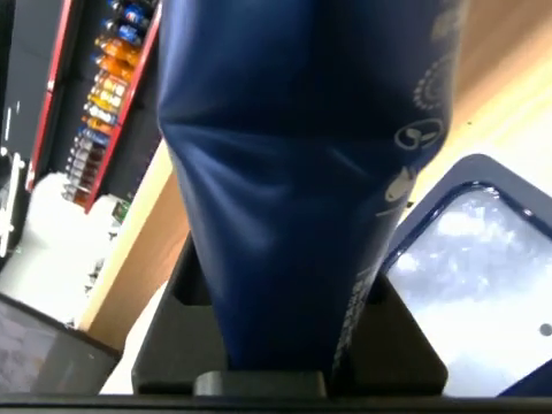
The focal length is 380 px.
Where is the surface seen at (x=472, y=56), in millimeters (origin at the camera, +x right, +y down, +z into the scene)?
(153, -118, 308)

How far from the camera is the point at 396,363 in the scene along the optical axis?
0.070 m

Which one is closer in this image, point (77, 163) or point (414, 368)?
point (414, 368)

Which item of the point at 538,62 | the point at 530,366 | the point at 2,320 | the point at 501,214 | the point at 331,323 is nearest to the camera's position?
the point at 331,323

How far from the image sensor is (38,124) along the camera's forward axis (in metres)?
2.145

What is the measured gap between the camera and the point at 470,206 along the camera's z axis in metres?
0.166

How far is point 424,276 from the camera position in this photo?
174 millimetres

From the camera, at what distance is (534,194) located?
0.479 feet

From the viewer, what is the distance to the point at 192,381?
0.063m

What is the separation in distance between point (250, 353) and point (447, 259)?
0.422ft

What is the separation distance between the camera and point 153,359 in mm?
66

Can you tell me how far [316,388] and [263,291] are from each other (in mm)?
20

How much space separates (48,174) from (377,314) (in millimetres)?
2744

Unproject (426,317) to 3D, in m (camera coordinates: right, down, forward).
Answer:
(0.064, 0.048, 0.166)

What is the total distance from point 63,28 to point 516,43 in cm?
207.2

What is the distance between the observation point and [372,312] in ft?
0.266

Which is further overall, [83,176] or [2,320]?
[83,176]

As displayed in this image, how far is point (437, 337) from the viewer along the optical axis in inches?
6.25

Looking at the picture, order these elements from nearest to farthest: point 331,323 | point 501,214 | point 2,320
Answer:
1. point 331,323
2. point 501,214
3. point 2,320

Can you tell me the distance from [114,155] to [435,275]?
2.349 meters

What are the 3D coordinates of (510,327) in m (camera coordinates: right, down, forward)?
(0.081, 0.042, 0.138)

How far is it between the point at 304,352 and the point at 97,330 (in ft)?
2.076

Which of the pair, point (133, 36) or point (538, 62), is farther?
point (133, 36)
